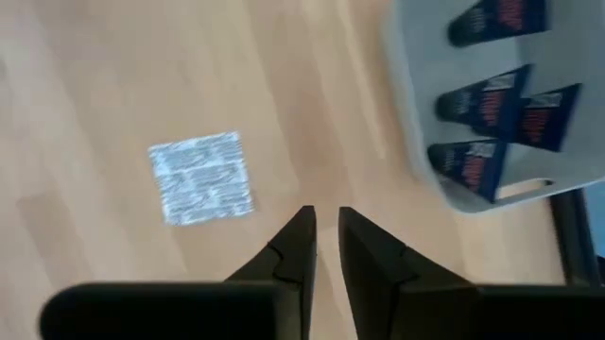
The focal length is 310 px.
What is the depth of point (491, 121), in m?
0.221
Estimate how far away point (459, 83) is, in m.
0.296
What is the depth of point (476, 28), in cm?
24.7
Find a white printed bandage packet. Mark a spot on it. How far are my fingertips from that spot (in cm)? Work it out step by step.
Where the fingertips would meet: at (331, 220), depth ≈ 10.9 cm
White printed bandage packet: at (200, 171), depth ≈ 30.7 cm
Ahead = object depth − fingertip depth = 30.7 − 10.9 = 19.8 cm
Right of the fingertips ≈ -11.1 cm
Down from the fingertips ≈ -1.6 cm
Total distance = √(ahead² + right² + down²) = √(19.8² + (-11.1)² + (-1.6)²) = 22.8 cm
